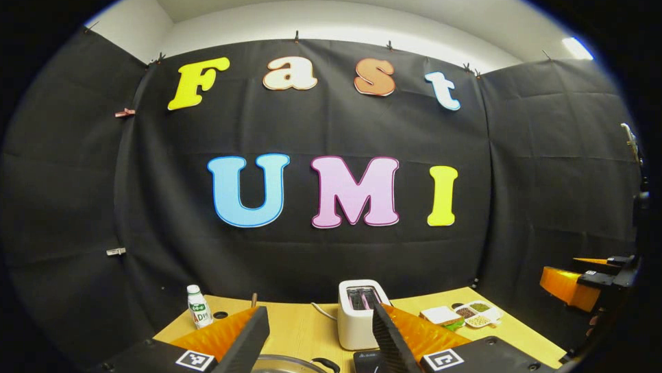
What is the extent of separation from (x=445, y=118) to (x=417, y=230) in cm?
64.4

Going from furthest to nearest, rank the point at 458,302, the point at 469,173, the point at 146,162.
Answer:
the point at 469,173 → the point at 146,162 → the point at 458,302

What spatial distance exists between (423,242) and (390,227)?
0.19 metres

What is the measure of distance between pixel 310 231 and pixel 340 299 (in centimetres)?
37.8

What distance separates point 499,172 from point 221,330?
4.387ft

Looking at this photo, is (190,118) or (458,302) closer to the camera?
(458,302)

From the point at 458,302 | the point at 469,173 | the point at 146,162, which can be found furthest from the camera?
the point at 469,173

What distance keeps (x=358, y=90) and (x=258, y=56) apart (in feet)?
1.72

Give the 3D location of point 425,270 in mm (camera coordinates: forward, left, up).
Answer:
(886, -447, -431)

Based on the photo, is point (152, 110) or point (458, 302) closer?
point (458, 302)

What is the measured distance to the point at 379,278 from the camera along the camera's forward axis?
85.7 cm

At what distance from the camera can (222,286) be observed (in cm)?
76.6

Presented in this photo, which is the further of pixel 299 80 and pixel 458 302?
pixel 299 80

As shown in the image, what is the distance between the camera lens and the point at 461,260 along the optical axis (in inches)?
36.03

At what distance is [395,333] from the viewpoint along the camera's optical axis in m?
0.09

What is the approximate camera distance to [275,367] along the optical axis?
0.33 metres

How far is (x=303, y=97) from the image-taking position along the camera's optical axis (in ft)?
2.88

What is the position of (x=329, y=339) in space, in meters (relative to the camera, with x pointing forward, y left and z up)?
(0.504, -0.002, -0.515)

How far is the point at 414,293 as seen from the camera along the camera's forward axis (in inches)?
33.78

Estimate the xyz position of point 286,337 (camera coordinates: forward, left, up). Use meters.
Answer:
(0.509, 0.130, -0.516)

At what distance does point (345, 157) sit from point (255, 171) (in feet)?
1.20

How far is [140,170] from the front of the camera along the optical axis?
727 millimetres

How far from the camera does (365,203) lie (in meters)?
0.89
